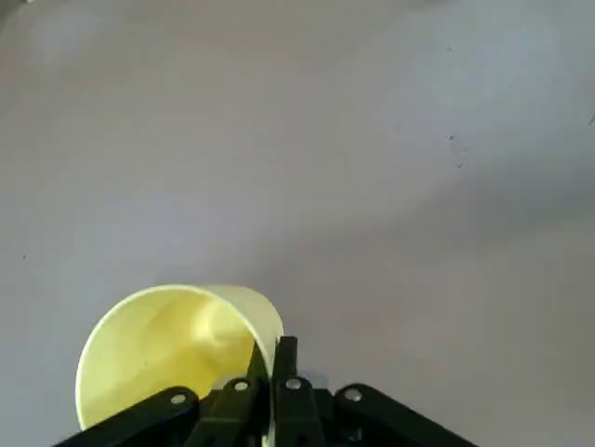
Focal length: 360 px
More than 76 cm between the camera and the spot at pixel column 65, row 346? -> no
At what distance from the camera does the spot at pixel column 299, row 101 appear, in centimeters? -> I'd estimate 38.0 cm.
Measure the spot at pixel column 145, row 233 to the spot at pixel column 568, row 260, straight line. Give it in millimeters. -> About 464 mm, straight-line.
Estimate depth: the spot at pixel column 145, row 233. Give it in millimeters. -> That's 448 mm.
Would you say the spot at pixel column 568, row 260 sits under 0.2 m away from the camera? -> no
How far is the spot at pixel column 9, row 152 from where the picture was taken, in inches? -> Somewhere near 18.7 in.
